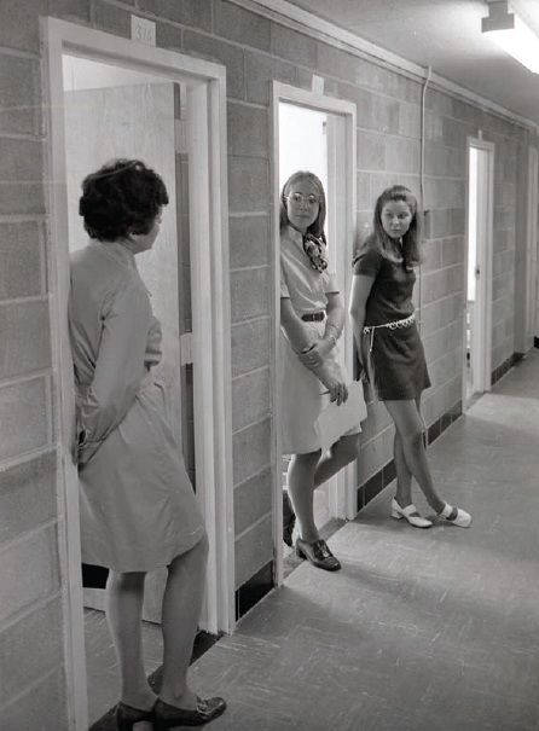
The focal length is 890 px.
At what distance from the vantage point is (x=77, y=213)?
8.39 feet

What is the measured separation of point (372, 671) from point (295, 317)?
4.56 ft

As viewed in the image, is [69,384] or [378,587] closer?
[69,384]

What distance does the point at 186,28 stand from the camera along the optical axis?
280 centimetres

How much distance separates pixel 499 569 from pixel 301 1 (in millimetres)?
2504

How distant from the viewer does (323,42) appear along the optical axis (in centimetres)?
383

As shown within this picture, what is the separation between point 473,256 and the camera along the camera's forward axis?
25.7ft

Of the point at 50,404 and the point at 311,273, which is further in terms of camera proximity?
the point at 311,273

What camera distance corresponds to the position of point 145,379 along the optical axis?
2.49 meters

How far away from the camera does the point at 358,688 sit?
289cm

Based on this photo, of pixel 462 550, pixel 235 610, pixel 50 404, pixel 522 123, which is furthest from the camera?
pixel 522 123

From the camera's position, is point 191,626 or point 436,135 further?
point 436,135

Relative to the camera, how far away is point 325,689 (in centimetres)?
289

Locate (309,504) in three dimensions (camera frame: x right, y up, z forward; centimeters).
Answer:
(18, -61, 387)

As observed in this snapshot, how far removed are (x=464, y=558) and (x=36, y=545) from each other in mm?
2302

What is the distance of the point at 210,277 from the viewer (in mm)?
3059

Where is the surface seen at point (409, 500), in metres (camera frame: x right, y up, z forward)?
(0.70, -0.68, 4.47)

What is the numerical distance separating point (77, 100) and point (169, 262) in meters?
0.60

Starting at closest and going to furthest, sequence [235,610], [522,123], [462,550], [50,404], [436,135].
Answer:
[50,404]
[235,610]
[462,550]
[436,135]
[522,123]

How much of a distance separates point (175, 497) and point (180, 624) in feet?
1.30

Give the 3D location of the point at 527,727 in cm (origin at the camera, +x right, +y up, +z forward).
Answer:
(77, -108, 265)

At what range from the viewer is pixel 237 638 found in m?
3.23

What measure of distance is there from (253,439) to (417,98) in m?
2.77
